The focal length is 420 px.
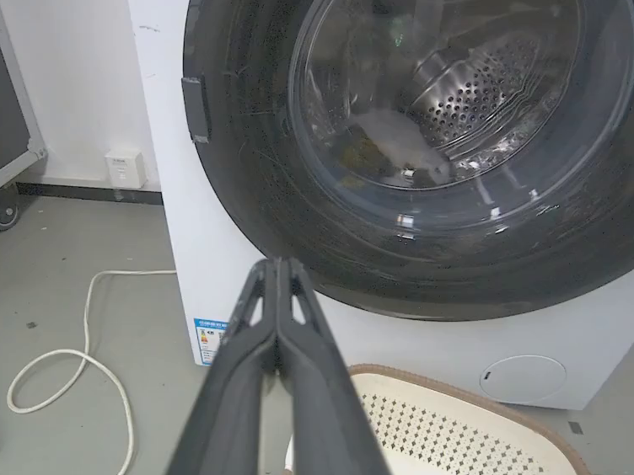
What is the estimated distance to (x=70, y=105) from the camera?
1028mm

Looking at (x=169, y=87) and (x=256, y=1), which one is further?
(x=169, y=87)

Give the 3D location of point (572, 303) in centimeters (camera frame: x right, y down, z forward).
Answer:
(31.2, 8.2, 52.4)

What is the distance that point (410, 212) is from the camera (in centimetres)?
49.9

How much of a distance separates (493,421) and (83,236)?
1.01m

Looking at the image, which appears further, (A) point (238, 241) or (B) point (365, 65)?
(A) point (238, 241)

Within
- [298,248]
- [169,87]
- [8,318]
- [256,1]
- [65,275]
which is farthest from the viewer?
[65,275]

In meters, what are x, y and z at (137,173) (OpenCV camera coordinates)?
(-0.500, -0.176, 1.108)

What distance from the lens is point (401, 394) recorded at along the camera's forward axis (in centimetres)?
54.9

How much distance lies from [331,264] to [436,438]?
0.960 ft

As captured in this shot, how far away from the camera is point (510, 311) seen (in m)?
0.47

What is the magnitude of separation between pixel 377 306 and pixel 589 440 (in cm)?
43.2

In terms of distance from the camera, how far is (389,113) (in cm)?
45.7

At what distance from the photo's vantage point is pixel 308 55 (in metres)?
0.41

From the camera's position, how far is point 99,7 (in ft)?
2.90

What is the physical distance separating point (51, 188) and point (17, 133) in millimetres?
220

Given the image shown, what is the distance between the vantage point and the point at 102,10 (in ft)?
2.91

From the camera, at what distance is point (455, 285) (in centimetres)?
46.8

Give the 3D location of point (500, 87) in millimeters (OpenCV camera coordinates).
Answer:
(183, -151, 428)

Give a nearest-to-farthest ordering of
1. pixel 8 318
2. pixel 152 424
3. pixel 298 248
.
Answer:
pixel 298 248 < pixel 152 424 < pixel 8 318

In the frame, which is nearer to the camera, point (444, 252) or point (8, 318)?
point (444, 252)

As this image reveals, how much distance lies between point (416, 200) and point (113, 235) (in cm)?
84.7

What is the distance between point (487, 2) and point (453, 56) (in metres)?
0.05
